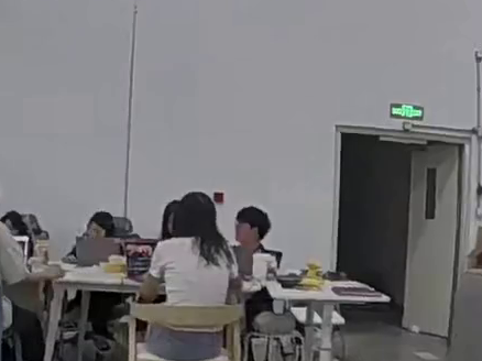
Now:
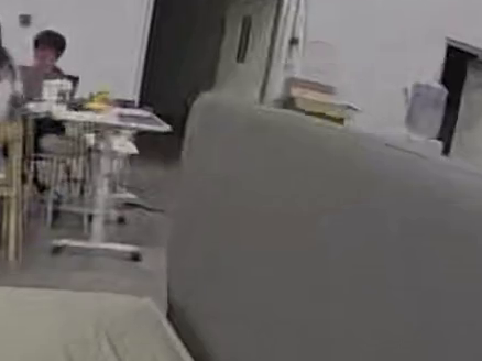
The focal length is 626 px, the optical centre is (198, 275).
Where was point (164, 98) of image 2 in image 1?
[364, 264]
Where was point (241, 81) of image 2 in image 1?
[433, 238]
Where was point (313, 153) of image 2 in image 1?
out of view
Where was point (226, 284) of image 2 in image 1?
out of view
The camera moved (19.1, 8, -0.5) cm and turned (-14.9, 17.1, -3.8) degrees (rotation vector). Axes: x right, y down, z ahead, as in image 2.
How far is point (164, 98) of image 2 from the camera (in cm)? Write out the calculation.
In image 1: (364, 264)
Lens distortion: small
Without the rotation = (364, 264) rotated by (14.9, -17.1, 3.8) degrees = (181, 104)
Disparity in x = 181 - 164 = 17 px
Pixels from centre = 181 - 198 = -17 px
Depth = (focal length · move right - pixels from centre · move ahead) / disparity = (626 · 19.1 - (-17) · (-0.5)) / 17 = (11956.6 - 8.5) / 17 = 11948.1 / 17 = 702.8 cm
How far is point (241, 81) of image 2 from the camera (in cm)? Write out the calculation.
In image 1: (433, 238)
Lens distortion: too large to triangulate
Estimated depth ≈ 693.8 cm
